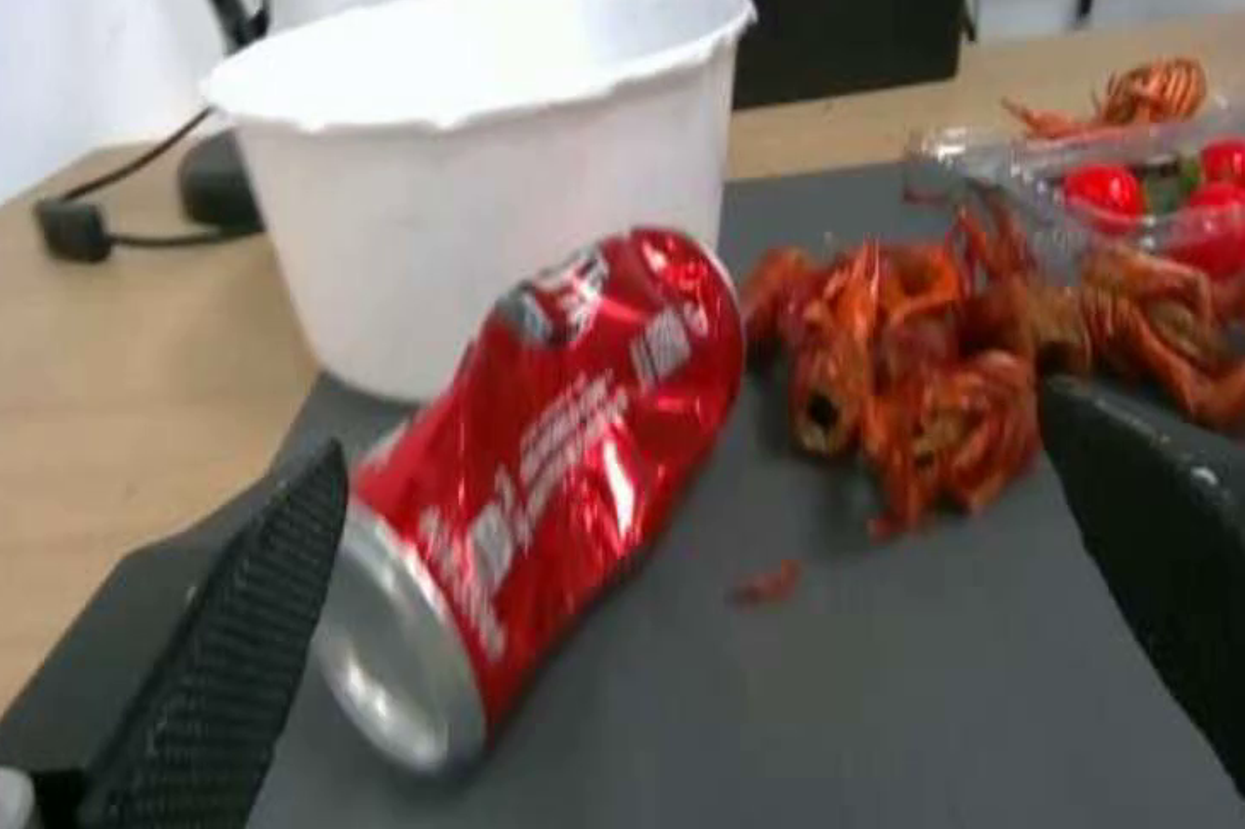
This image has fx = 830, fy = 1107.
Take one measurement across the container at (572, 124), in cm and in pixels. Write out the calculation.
Actual size ≈ 18.5 cm
Opposite edges: (277, 248), (733, 57)
Size in pixels = √((733 − 277)² + (248 − 57)²) = 494 px
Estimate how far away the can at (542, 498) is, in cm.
20.9
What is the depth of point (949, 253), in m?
0.33
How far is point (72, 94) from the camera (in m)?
0.73
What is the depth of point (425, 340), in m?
0.31
